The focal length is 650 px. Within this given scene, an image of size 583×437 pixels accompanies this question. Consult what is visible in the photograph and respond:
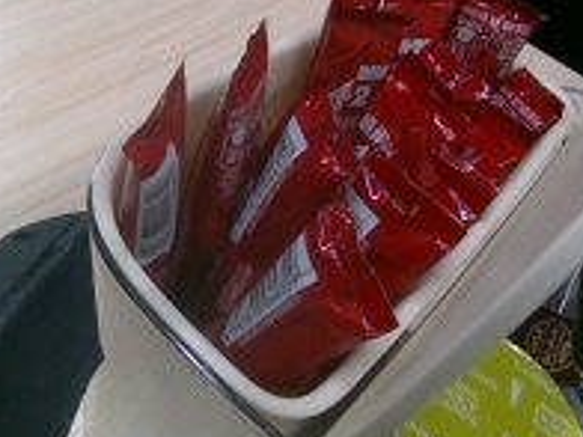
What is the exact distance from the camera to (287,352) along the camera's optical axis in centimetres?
13.1

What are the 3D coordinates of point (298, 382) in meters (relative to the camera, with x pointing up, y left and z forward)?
(-0.034, -0.001, 0.136)

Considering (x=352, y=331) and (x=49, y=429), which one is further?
(x=352, y=331)

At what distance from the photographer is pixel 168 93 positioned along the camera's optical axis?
0.123 m

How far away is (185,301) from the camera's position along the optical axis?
17.2 centimetres

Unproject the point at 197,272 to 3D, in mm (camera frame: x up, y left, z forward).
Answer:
(-14, 25, 171)

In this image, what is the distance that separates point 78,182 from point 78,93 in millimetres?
66

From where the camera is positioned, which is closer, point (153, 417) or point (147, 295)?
point (147, 295)

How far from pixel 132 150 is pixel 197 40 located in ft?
1.047

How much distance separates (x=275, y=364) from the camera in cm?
13.5

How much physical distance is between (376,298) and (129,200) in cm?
5.2

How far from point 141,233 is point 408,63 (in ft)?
0.295

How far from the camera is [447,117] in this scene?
6.65 inches

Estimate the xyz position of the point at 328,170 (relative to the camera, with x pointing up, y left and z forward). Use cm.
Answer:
(1.0, -0.8, 13.4)

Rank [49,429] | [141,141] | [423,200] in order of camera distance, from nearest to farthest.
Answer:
[49,429], [141,141], [423,200]

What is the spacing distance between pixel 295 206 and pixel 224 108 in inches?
1.04

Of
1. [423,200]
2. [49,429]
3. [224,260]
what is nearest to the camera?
[49,429]

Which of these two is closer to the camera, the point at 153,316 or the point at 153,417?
the point at 153,316

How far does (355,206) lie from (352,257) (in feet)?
0.072

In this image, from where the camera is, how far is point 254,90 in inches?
5.62

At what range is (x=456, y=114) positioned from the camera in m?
0.170

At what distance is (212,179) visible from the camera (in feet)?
0.502

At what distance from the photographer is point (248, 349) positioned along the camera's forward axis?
13.8cm
